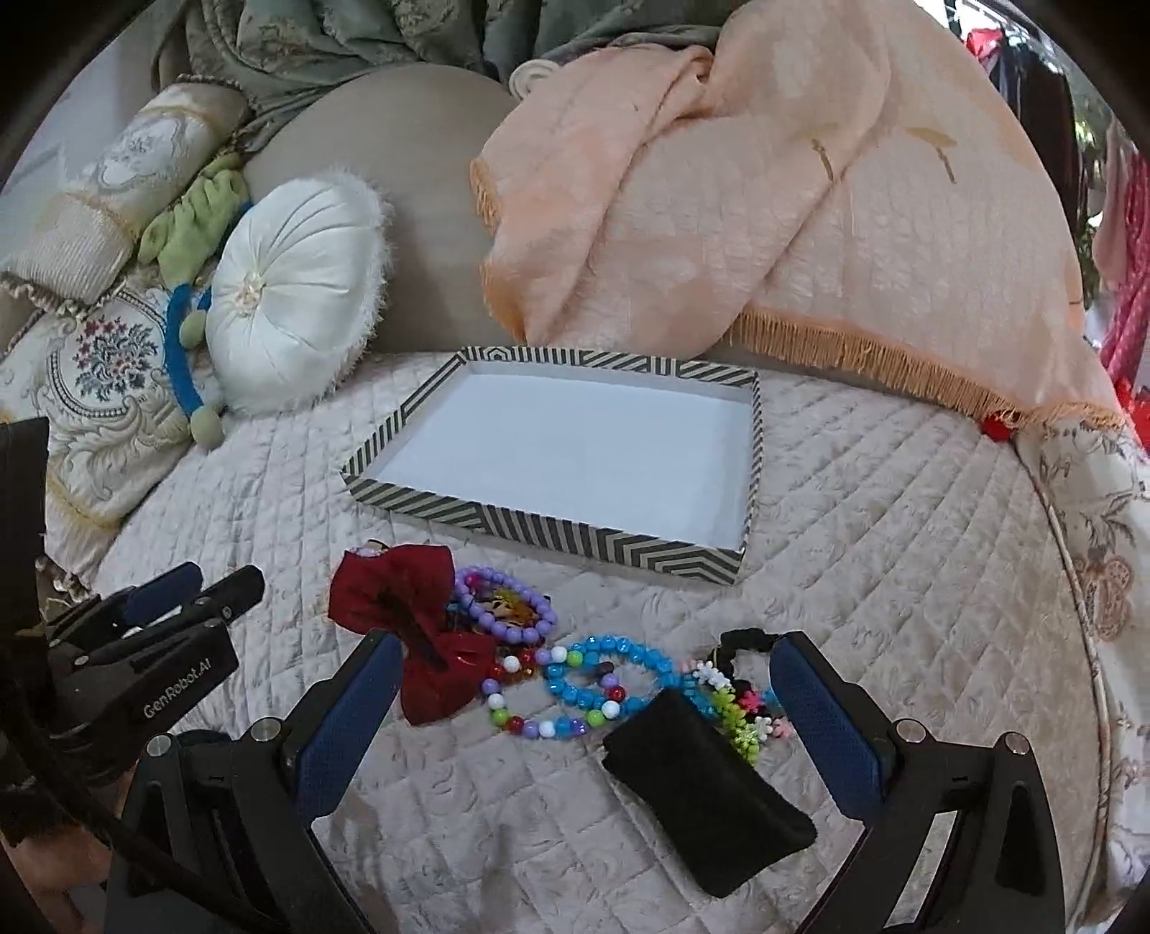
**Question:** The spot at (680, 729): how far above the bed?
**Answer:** 0.034 metres.

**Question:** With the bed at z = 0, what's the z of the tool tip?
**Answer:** 0.121 metres.

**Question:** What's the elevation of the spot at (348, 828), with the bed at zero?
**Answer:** 0.000 metres.

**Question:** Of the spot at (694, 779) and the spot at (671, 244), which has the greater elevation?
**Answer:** The spot at (671, 244).

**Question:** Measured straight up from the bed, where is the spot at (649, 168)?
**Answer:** 0.222 metres.

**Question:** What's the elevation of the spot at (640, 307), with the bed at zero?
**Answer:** 0.063 metres.

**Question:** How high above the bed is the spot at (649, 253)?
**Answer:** 0.124 metres.

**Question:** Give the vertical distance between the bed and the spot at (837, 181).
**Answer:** 0.231 metres.

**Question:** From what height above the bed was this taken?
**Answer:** 0.239 metres.

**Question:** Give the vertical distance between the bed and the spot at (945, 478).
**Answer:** 0.000 metres.

